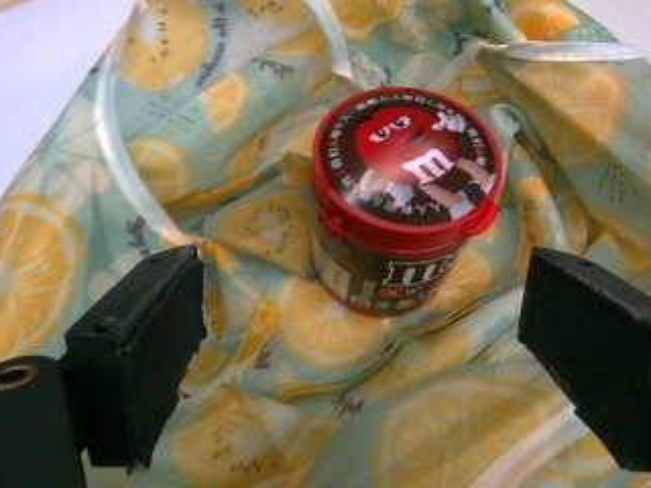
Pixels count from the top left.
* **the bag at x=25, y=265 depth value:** 13.3 cm.
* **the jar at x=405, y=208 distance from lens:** 13.7 cm.
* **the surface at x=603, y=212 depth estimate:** 18.5 cm.
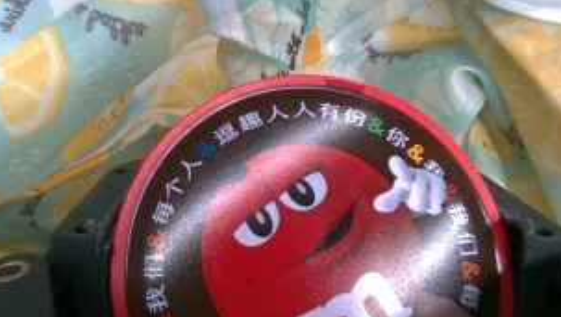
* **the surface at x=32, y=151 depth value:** 9.3 cm.
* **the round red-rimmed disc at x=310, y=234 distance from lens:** 7.0 cm.
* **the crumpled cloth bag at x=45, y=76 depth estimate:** 8.8 cm.
